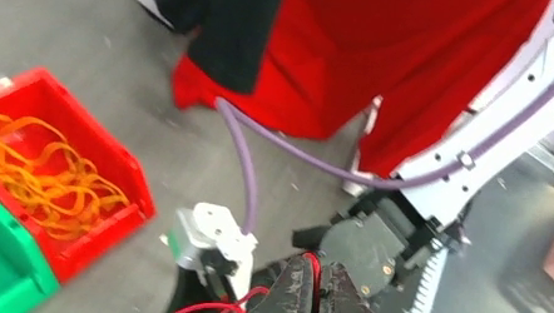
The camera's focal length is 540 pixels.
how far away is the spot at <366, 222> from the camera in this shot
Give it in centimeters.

40.1

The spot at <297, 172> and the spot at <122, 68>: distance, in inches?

10.1

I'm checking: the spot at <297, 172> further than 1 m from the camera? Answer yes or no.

No.

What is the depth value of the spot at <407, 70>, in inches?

25.1

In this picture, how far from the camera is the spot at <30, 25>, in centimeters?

68.4

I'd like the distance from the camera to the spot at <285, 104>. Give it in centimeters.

75.6

